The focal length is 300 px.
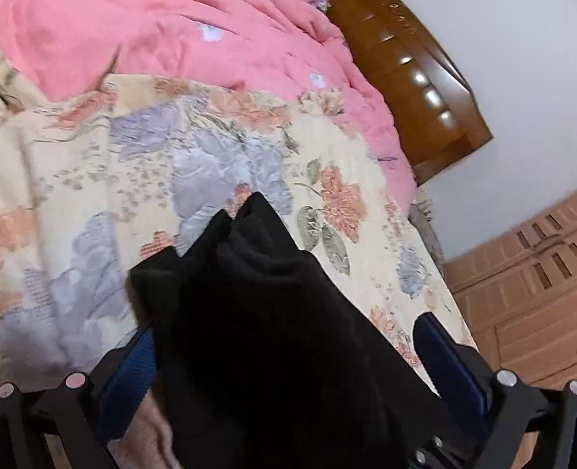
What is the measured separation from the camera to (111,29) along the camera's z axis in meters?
0.21

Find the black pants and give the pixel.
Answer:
(274, 350)

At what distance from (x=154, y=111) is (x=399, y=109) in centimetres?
156.8

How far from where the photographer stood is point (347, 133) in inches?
18.06

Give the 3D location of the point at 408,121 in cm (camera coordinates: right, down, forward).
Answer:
(65.8, -62.7, 145.7)

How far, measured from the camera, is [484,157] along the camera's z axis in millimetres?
1471

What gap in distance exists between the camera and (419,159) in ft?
4.95

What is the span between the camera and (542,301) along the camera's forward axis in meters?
0.93

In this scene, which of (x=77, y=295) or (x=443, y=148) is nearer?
(x=77, y=295)

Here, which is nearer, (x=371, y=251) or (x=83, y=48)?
(x=83, y=48)

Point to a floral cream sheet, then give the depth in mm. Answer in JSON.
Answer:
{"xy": [101, 216], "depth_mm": 123}

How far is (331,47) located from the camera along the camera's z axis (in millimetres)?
1114

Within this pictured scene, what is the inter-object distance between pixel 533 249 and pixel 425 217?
72.0 centimetres

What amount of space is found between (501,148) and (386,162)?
3.138 feet

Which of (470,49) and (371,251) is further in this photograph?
(470,49)

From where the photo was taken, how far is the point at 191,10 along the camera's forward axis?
38.2cm

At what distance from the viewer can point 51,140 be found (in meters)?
0.11

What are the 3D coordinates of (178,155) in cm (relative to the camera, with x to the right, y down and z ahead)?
(-7.1, -5.2, 17.9)

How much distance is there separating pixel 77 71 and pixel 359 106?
959mm
